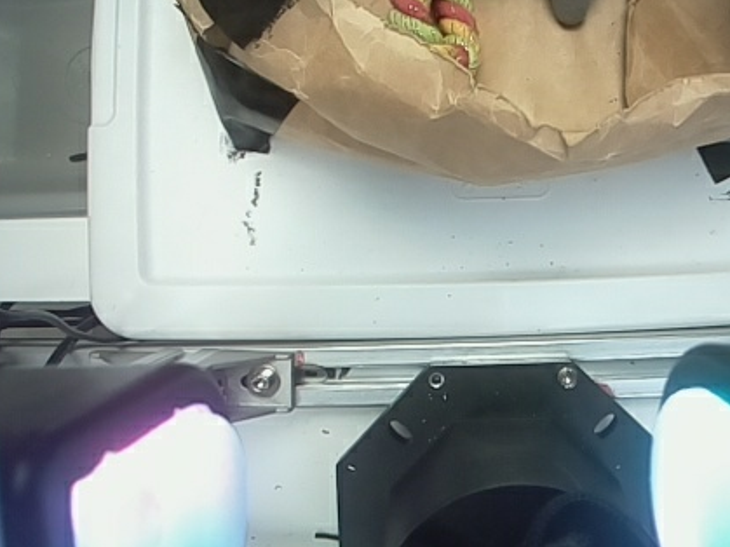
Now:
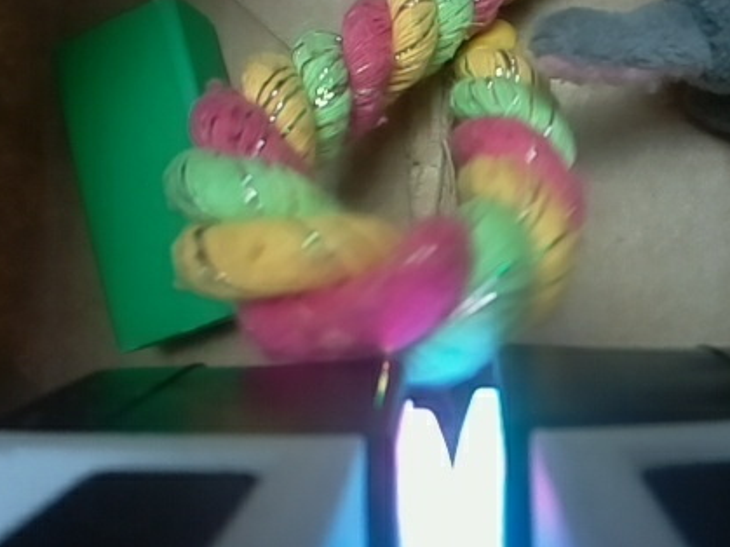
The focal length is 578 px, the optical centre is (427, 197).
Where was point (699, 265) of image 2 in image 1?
[517, 30]
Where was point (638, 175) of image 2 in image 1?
out of view
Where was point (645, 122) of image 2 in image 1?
out of view
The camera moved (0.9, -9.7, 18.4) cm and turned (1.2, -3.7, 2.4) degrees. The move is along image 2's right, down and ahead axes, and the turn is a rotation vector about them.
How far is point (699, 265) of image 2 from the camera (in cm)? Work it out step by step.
Match in image 1: (517, 30)
Lens distortion: small
With the camera's turn undone = (517, 30) rotated by (-1.2, 3.7, -2.4) degrees = (548, 37)
Disparity in y = 37 - 265 = -228 px
Pixels from centre = 37 - 197 = -160 px
Depth = (focal length × move down - pixels from centre × move ahead) / disparity = (578 × (-9.7) - (-160) × 18.4) / (-228) = (-5606.6 - (-2944)) / (-228) = -2662.6 / (-228) = 11.7 cm
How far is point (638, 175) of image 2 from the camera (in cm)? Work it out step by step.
Match in image 1: out of view, so can't triangulate
Depth ≈ 11.6 cm
